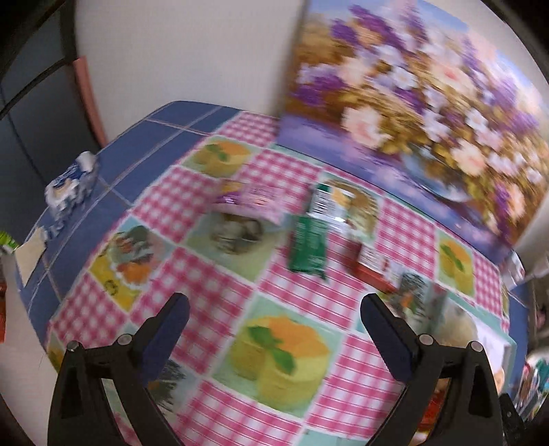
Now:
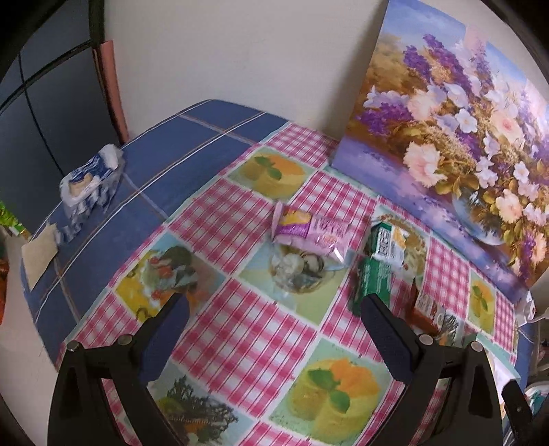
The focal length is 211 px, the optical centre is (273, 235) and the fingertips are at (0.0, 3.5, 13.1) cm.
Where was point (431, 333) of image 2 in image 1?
[386, 292]
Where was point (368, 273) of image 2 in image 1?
[301, 230]
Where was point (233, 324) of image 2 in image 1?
[179, 286]
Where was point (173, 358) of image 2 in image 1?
[133, 322]
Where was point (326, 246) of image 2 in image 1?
[258, 209]
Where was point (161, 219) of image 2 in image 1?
[126, 206]
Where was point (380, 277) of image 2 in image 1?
[314, 234]
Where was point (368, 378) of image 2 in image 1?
[313, 338]
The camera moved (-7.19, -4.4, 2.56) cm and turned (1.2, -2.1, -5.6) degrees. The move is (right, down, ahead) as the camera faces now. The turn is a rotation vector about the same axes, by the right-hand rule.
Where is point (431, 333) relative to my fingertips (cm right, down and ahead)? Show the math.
Match in image 1: (386, 292)
Lens distortion: too large to triangulate
Depth ~ 21.0 cm
Right of the camera ~ 22.0 cm
Down from the camera ~ 13.6 cm
From the fingertips = (right, down, depth) - fingertips = (22.0, 13.6, 21.0) - (0.0, 3.5, 13.1) = (22.0, 10.1, 7.9) cm
Is that point where the fingertips would close? no
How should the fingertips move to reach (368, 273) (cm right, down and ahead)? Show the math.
Match in image 1: (301, 230)
Lens distortion: too large to triangulate
Depth ~ 23.9 cm
Right of the camera ~ 11.7 cm
Down from the camera ~ 4.6 cm
From the fingertips = (right, down, depth) - fingertips = (11.7, 4.6, 23.9) - (0.0, 3.5, 13.1) = (11.7, 1.1, 10.8) cm
Is that point where the fingertips would close? no
